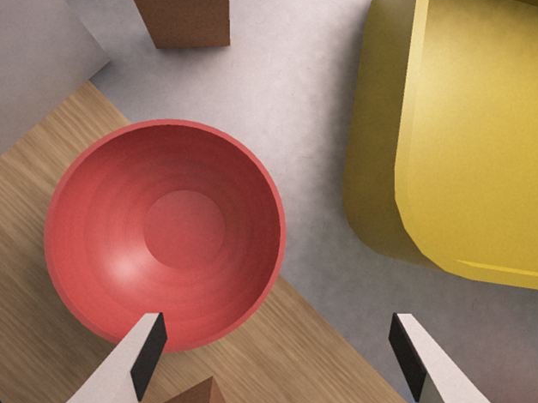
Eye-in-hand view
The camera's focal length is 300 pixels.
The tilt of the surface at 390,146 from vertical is 0°.
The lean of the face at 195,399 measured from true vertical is 0°.
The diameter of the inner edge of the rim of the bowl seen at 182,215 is 0.099 metres.
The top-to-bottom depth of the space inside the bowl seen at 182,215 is 0.036 metres.
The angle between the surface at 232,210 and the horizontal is 29°.
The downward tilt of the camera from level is 83°.
